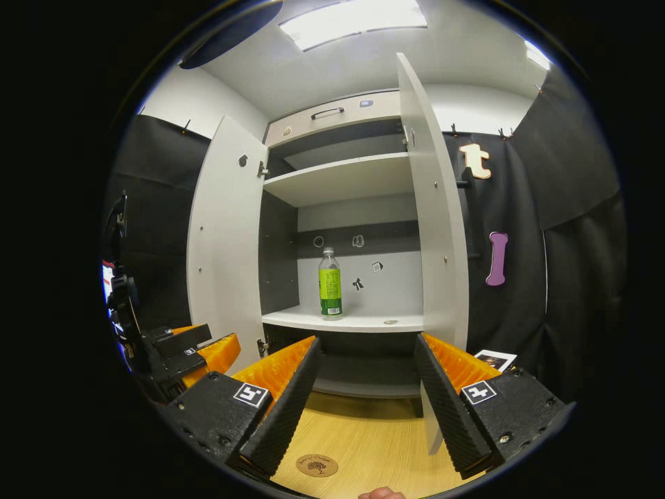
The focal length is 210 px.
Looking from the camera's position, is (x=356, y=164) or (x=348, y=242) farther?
(x=348, y=242)

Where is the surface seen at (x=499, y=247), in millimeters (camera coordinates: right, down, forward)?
(771, -33, 742)

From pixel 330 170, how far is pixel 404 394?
74.3 cm

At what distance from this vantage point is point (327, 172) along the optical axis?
0.613m

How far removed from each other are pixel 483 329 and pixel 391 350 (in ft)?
1.656

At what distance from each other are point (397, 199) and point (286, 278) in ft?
1.806

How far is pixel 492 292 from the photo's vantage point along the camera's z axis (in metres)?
0.740

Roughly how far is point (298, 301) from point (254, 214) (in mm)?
443

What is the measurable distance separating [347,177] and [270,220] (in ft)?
1.061

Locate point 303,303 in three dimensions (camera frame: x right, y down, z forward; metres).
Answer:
(-0.127, 0.259, 0.866)

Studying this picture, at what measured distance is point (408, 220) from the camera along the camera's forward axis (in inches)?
28.96

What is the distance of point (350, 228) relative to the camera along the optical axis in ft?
2.709

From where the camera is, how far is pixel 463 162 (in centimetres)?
84.4

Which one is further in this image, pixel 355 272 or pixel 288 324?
pixel 355 272

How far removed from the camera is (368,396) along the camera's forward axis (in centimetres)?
40.5

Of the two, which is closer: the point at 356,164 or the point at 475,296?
the point at 356,164

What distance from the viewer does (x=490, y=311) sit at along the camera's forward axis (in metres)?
0.727

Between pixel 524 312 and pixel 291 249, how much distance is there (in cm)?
117.8

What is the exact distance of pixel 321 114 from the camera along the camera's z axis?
636mm

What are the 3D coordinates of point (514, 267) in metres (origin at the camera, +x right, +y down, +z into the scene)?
(0.849, 0.077, 0.697)

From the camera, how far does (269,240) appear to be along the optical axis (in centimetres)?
73.3
